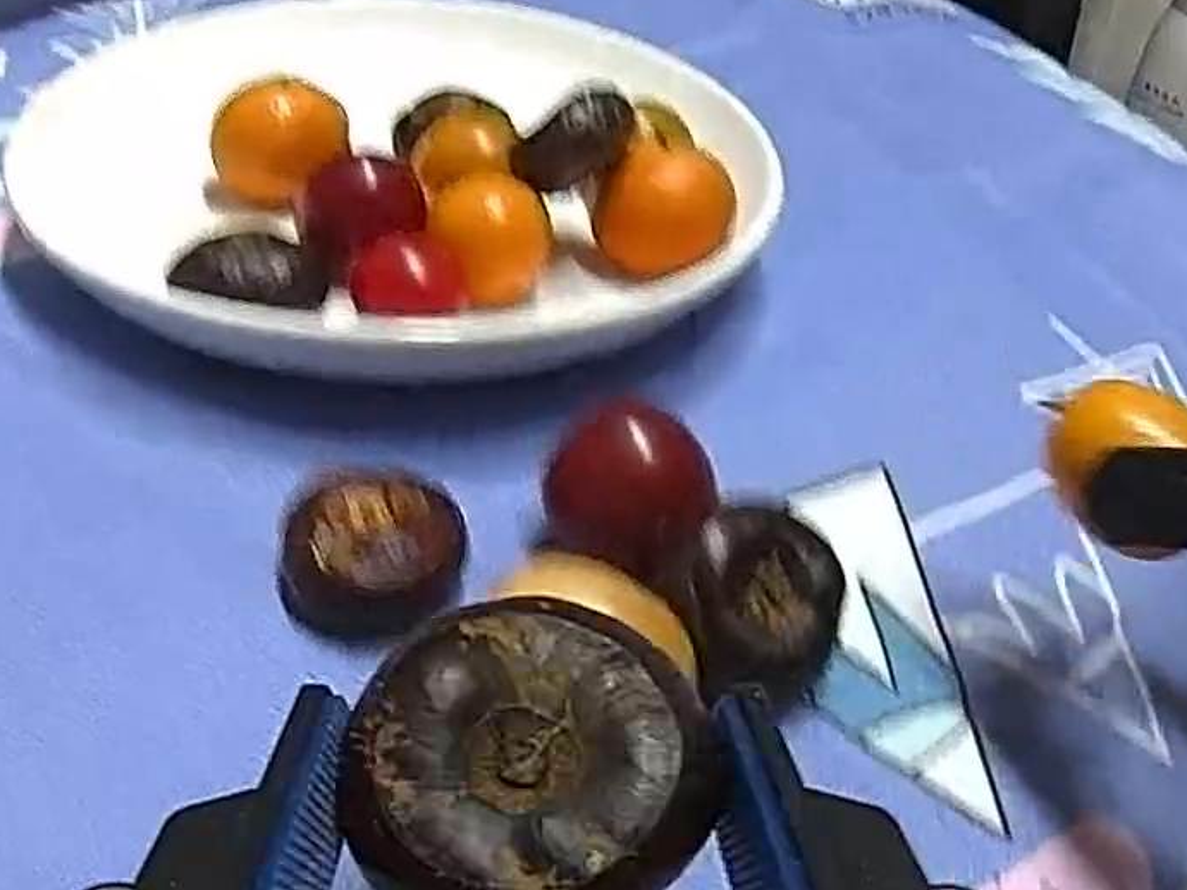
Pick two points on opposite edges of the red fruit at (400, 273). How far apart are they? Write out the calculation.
Real span ≈ 3.1 cm
Opposite edges: (348, 273), (463, 273)
Span in pixels = 463 − 348 = 115 px
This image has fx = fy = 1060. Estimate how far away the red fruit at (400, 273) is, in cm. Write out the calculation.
Distance = focal length × real span / span in pixels = 1060 × 3.1 / 115 = 28.6 cm
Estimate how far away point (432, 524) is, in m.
0.226
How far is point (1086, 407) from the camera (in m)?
0.193
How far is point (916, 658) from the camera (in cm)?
23.5
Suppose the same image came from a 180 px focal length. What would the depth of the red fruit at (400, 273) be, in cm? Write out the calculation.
Distance = focal length × real span / span in pixels = 180 × 3.1 / 115 = 4.9 cm
